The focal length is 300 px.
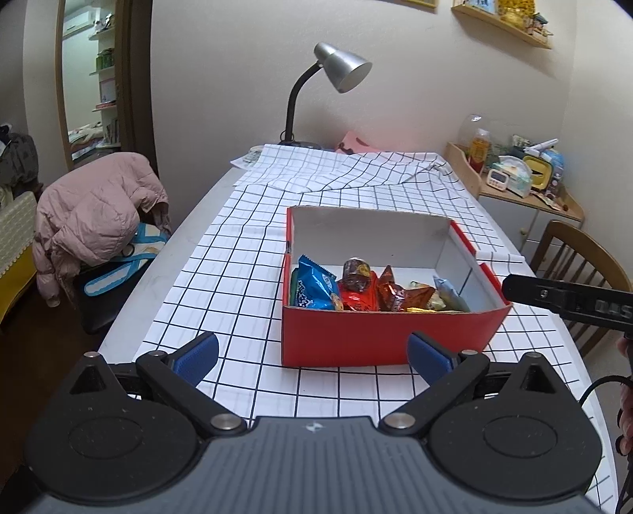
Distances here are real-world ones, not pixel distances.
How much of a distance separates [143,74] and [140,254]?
2.155m

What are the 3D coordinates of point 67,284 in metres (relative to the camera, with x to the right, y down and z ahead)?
(-0.910, 0.081, 0.814)

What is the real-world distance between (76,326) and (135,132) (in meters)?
2.025

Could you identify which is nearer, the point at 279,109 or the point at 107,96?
the point at 279,109

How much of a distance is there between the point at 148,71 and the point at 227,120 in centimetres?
187.1

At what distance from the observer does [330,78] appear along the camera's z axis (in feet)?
2.448

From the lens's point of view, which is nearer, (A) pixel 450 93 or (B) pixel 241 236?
(B) pixel 241 236

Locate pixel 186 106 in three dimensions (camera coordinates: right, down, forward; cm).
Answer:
(-52.8, -64.6, 102.2)

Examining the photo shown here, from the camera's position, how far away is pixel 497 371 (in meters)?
0.081

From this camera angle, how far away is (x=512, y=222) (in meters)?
0.883

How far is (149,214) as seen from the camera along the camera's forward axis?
3.430 ft

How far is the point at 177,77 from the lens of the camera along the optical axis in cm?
94.3

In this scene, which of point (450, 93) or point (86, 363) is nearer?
point (86, 363)

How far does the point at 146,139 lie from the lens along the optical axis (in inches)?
91.18

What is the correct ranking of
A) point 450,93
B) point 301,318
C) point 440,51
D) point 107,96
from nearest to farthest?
point 301,318 → point 440,51 → point 450,93 → point 107,96

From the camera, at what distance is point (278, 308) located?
1.376 feet

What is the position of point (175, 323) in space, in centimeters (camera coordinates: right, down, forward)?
(-19.3, 8.4, 37.6)

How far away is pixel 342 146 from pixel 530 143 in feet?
2.847

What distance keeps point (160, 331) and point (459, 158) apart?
1069mm

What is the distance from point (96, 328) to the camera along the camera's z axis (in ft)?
2.239

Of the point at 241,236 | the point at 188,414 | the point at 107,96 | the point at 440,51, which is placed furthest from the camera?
the point at 107,96

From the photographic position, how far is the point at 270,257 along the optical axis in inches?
20.19

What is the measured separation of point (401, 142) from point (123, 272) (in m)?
1.144
